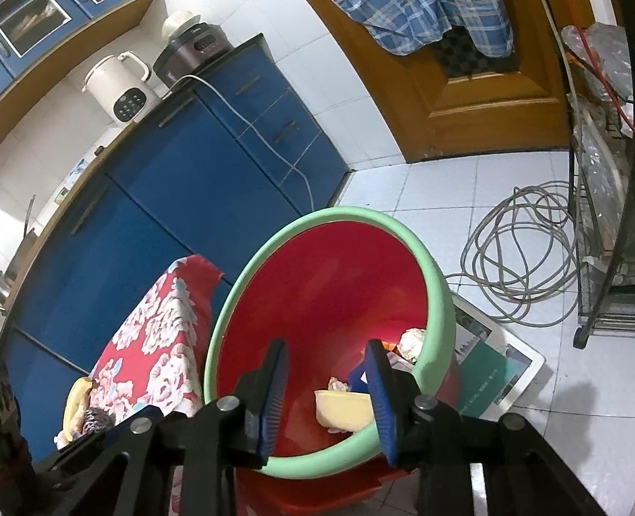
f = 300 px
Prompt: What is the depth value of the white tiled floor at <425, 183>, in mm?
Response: 1063 millimetres

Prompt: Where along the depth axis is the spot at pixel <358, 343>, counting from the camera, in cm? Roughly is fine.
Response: 45 centimetres

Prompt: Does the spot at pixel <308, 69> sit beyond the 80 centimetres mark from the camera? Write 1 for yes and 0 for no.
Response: 1

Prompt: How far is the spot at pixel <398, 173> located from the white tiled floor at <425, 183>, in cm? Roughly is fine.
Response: 17 centimetres

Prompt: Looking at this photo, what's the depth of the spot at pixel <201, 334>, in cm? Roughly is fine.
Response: 36 centimetres

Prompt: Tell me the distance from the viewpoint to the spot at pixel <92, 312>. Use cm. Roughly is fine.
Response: 60 centimetres

